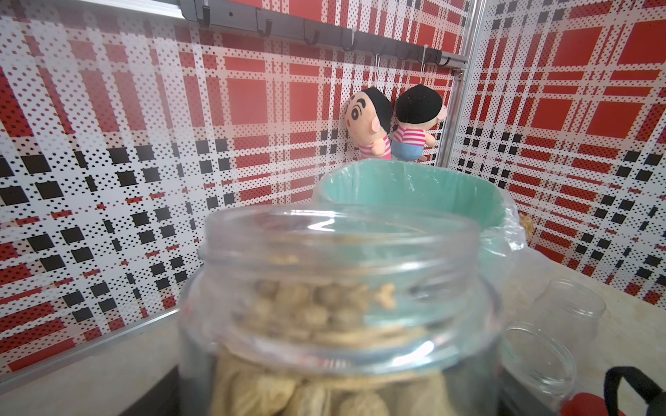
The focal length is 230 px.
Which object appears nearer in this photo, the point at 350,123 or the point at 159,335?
the point at 159,335

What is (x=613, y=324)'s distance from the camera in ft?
1.491

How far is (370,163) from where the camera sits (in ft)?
1.339

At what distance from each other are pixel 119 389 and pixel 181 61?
1.464 ft

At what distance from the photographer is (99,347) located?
15.03 inches

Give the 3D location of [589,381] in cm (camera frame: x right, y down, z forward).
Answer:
(38.9, 25.4, 35.9)

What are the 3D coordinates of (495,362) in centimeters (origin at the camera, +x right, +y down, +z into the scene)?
(4.1, 3.8, 6.1)

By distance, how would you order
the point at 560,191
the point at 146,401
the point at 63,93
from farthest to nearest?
the point at 560,191, the point at 63,93, the point at 146,401

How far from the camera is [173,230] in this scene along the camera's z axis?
1.409 ft

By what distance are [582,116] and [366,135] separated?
1.828 feet

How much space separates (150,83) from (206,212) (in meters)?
0.214

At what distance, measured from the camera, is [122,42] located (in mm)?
303

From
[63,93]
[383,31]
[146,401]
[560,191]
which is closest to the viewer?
[146,401]

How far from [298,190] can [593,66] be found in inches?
29.65

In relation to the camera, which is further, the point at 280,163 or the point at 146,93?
the point at 280,163

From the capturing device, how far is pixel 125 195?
36.6 centimetres

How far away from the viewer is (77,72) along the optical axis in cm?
29.0

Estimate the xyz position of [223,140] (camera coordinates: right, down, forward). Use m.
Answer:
(-0.207, -0.110, 0.426)

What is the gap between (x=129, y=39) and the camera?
306mm

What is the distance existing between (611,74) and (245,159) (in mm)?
835

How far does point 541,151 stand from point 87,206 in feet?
3.295

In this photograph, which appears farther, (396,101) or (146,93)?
(396,101)

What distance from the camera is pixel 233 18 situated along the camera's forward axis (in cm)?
33.1
